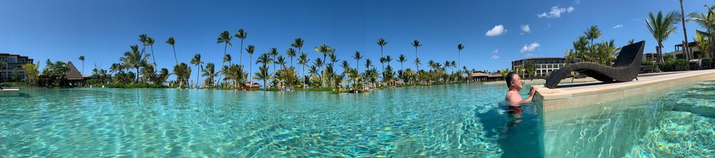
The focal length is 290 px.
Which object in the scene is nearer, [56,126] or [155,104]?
[56,126]

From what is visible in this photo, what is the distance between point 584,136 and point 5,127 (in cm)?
1010

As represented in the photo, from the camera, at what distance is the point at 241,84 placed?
42255 millimetres

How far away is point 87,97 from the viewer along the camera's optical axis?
16.5 metres

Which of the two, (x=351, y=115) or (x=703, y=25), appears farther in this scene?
(x=703, y=25)

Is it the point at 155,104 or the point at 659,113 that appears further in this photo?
the point at 155,104

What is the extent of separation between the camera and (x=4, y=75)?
205ft

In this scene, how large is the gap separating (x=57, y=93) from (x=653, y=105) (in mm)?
34994

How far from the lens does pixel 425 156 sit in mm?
3629

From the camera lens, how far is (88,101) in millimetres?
12829

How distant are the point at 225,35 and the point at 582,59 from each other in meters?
58.8

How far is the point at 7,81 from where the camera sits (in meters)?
59.6

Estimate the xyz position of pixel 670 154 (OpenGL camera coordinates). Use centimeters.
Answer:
(301, -72, -288)

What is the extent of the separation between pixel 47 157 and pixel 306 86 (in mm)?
41193

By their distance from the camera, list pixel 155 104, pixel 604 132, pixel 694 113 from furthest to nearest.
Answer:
pixel 155 104 > pixel 694 113 > pixel 604 132

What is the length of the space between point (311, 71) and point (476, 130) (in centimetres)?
4265

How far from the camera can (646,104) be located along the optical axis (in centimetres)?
602

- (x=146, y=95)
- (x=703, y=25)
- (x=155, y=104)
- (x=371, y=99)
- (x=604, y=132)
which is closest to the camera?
(x=604, y=132)

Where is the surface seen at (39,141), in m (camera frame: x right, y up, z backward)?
(-4.94, -0.97, -4.41)

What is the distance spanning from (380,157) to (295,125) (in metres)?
3.19

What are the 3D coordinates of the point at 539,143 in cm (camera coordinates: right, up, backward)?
(234, -84, -383)

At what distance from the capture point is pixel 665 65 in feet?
80.5

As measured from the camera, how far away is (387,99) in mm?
15725
